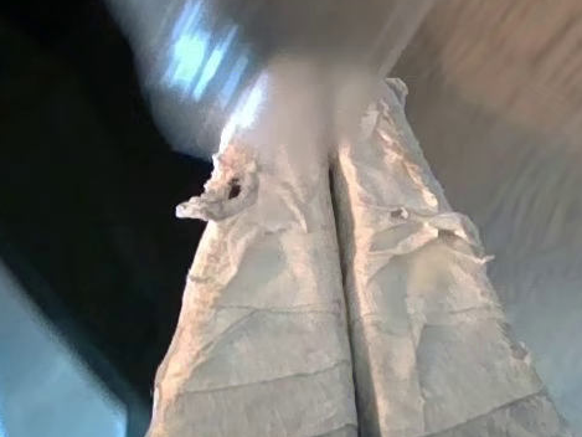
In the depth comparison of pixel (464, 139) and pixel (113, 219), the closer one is pixel (113, 219).
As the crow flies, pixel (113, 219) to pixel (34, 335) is 6.3cm.
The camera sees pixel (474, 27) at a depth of 42.8cm.
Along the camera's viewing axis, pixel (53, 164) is 33.7cm out.
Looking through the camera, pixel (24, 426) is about 38.3cm away.
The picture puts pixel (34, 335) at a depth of 33.5cm.
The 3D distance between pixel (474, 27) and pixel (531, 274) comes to 17.7cm.
